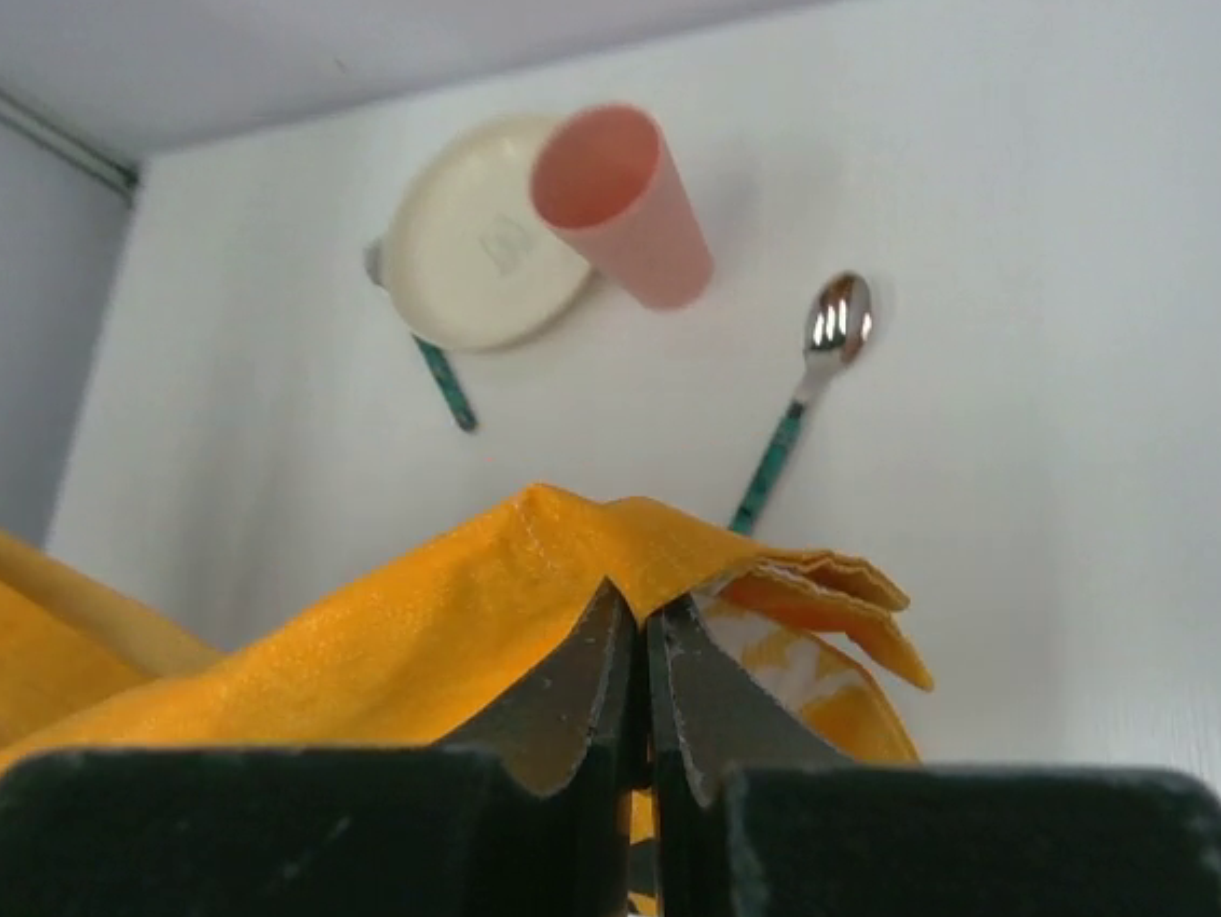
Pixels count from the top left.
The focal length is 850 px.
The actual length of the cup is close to 5.2 inches.
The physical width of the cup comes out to 3.0 inches.
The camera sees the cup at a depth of 21.0 inches.
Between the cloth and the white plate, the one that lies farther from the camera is the white plate.
